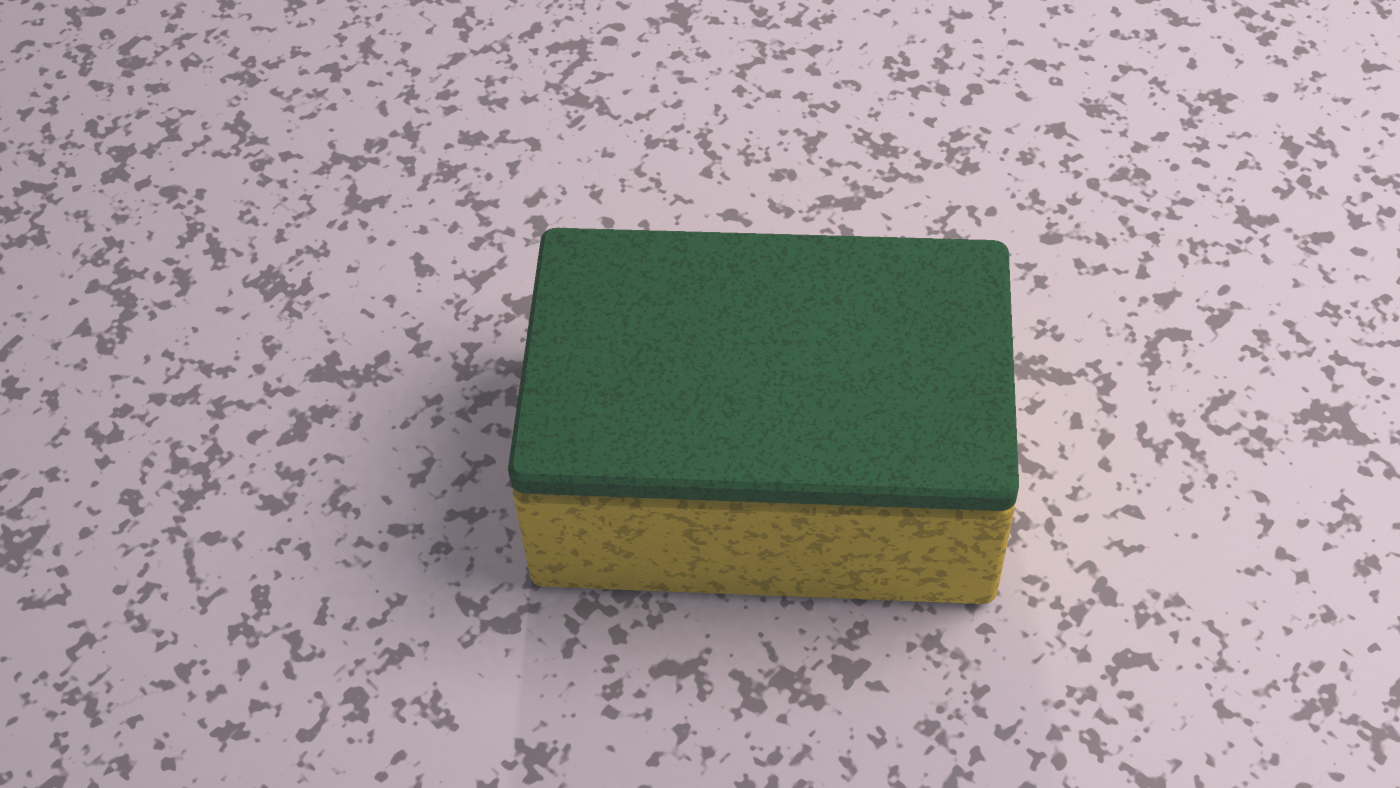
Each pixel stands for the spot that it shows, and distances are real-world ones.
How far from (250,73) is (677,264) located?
143mm

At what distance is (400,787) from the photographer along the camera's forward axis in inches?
13.11

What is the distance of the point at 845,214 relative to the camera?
40.7cm

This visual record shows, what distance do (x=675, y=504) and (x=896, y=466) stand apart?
39mm

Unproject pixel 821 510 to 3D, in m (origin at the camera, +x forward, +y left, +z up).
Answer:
(0.326, -0.021, -0.020)

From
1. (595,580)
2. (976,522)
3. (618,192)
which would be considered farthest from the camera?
(618,192)

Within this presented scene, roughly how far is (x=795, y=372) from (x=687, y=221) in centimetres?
8.3

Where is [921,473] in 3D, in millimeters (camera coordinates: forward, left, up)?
(321, -38, -14)

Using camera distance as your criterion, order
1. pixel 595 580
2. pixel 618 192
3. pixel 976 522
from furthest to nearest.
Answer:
pixel 618 192
pixel 595 580
pixel 976 522

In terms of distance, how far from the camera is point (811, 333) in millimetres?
339

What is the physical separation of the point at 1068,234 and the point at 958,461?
0.099 meters

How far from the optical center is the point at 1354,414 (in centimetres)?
37.3

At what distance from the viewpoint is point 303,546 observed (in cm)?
36.2

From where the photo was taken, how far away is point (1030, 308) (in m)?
0.391

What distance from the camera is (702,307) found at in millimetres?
343

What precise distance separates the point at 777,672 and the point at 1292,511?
0.105m

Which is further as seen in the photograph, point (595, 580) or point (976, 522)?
point (595, 580)

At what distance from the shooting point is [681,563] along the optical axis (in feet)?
1.126

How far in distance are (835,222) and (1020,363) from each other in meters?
0.053

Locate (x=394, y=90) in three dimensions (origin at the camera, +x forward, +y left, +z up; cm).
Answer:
(43.3, 7.1, 7.0)

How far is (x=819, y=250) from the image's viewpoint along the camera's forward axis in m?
0.350

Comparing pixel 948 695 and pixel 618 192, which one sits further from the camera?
pixel 618 192

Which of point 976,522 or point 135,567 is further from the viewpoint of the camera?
point 135,567
